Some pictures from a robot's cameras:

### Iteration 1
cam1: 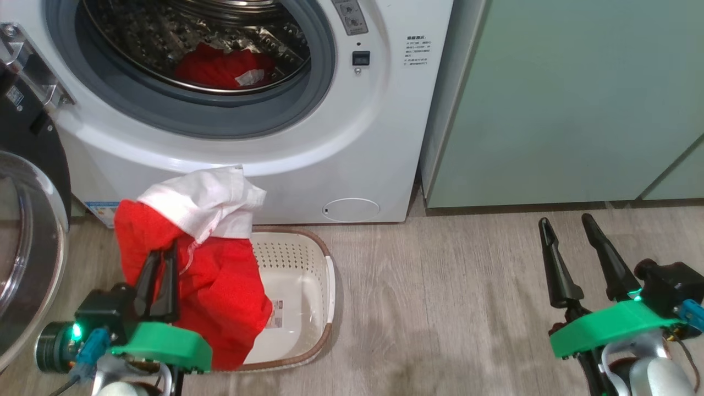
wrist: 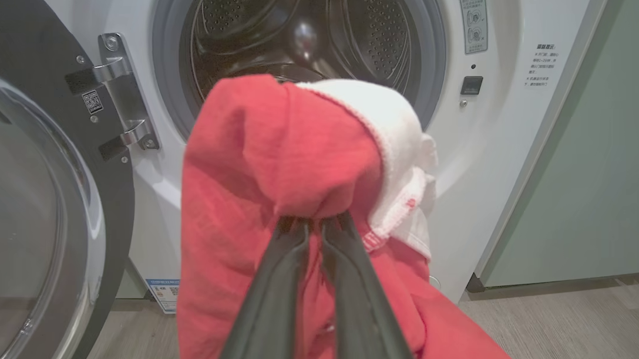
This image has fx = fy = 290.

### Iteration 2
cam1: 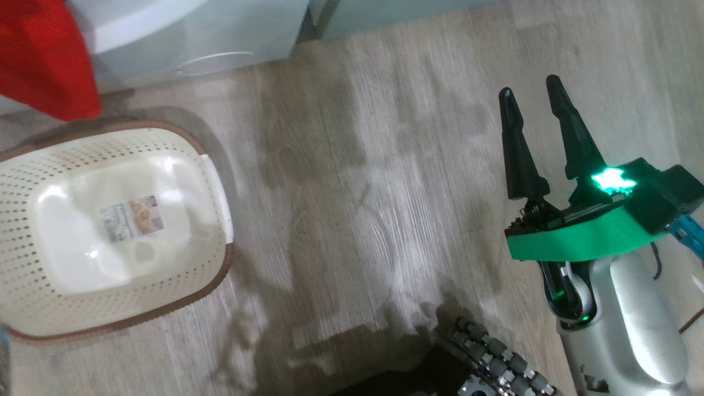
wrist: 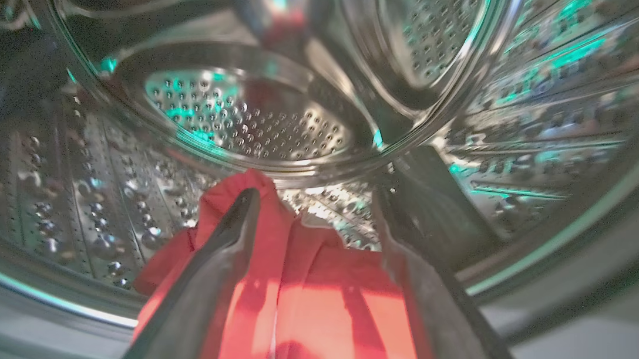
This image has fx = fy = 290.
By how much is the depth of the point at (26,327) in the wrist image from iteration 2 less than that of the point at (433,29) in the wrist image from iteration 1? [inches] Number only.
6.2
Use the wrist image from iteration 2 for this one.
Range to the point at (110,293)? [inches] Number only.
6.8
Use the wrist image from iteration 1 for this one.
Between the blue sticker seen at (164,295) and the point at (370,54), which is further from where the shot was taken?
blue sticker seen at (164,295)
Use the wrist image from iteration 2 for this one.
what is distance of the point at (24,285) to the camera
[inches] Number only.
5.4
